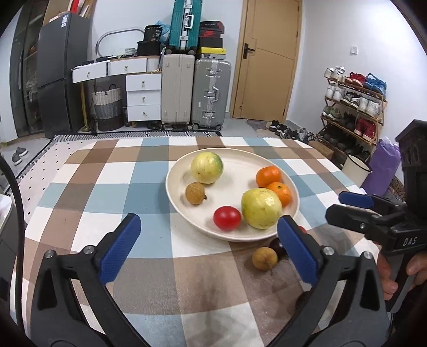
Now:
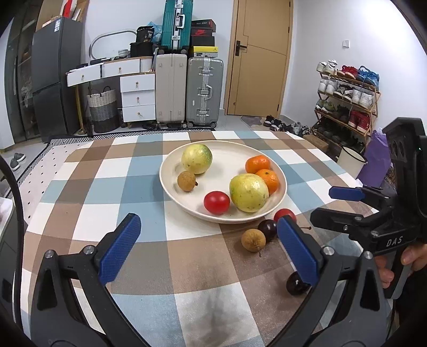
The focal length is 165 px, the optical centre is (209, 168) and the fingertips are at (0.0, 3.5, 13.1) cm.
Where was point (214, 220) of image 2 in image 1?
[225, 238]
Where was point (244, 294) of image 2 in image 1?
[252, 314]
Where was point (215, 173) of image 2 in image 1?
[225, 184]
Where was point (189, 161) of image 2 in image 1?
[199, 169]
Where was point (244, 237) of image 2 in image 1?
[255, 255]
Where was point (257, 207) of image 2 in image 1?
[270, 224]
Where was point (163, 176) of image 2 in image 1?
[170, 185]
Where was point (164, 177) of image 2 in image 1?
[171, 187]
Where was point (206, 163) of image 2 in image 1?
[216, 173]
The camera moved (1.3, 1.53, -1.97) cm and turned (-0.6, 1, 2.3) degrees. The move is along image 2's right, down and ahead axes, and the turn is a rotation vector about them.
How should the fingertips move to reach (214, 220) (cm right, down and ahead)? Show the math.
Match in image 1: (225, 238)
Lens distortion: too large to triangulate
Depth by eye ≈ 21.7 cm
Right of the camera ≈ 0.7 cm
Down from the camera ≈ 7.2 cm
Offset = (right, down, depth) - fingertips = (0.7, 7.2, 21.7) - (0.0, 3.5, 13.1) = (0.7, 3.7, 8.6) cm
Between the fingers? no
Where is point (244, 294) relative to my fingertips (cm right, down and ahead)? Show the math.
Match in image 1: (252, 314)
Lens distortion: too large to triangulate
Depth by eye ≈ 15.0 cm
Right of the camera ≈ 4.2 cm
Down from the camera ≈ 15.0 cm
Offset = (right, down, depth) - fingertips = (4.2, 15.0, 15.0) - (0.0, 3.5, 13.1) = (4.2, 11.5, 1.9) cm
Between the fingers? no
